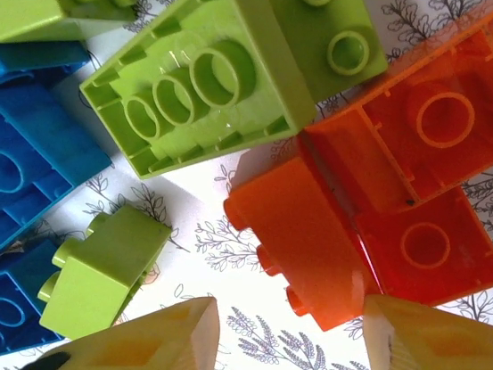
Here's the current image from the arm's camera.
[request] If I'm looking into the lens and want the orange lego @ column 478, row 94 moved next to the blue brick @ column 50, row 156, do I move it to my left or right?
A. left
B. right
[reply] B
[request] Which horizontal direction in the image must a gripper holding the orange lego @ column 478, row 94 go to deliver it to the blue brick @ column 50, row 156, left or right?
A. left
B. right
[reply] A
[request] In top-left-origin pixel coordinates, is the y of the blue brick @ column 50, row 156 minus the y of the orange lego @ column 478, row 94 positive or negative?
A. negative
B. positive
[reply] B
